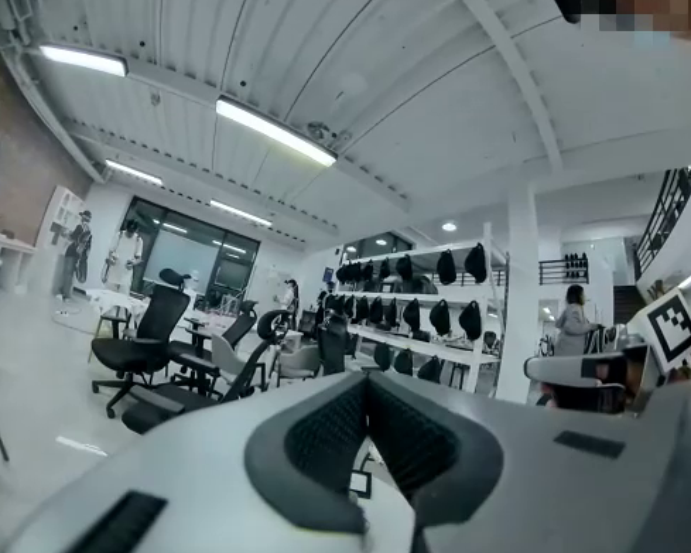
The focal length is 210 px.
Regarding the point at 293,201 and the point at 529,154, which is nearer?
the point at 529,154

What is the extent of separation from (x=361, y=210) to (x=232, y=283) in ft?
10.491

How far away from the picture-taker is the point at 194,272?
416.2 cm

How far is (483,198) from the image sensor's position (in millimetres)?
1932

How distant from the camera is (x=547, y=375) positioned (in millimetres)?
143

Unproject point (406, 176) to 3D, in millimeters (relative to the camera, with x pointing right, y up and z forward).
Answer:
(729, 1223, 2368)

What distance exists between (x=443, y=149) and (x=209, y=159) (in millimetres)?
3193

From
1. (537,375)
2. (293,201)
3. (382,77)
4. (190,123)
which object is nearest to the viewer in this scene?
(537,375)

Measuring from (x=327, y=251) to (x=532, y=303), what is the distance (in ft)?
14.370

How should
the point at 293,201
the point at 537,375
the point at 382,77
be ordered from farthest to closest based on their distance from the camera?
the point at 293,201, the point at 382,77, the point at 537,375

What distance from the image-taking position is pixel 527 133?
1.260 meters

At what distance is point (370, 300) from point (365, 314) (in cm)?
16.5

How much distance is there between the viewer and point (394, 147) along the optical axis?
1.973 metres

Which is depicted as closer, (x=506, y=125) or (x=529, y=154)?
(x=506, y=125)

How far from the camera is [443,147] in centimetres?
178.7

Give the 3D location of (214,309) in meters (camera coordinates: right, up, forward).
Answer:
(-2.907, -0.730, 4.341)

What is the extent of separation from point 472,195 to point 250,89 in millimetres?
2531

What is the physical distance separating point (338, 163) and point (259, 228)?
9.987 feet

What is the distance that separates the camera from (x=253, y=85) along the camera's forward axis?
1470mm

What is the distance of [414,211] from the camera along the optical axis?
276.2 cm

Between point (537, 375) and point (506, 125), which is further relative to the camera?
point (506, 125)

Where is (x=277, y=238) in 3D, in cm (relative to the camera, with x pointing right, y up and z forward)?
(-159.4, 88.6, 485.4)

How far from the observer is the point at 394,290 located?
2.235 m
